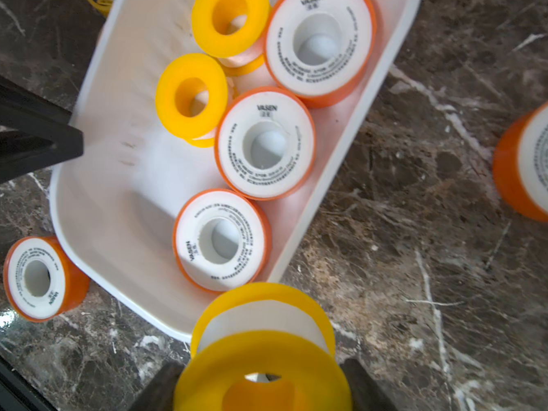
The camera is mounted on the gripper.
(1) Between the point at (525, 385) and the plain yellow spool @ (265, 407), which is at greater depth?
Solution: the point at (525, 385)
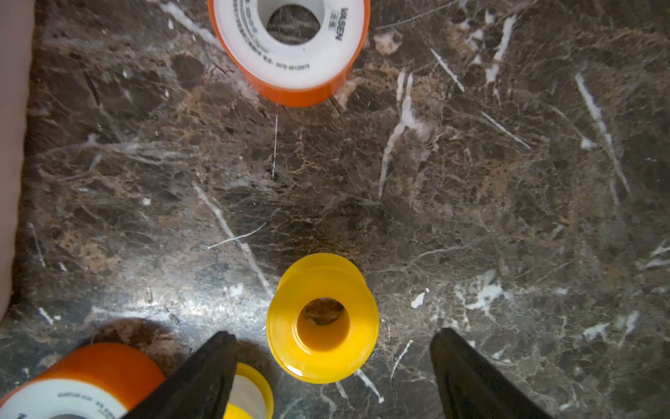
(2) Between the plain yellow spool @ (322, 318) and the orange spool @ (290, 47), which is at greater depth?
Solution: the plain yellow spool
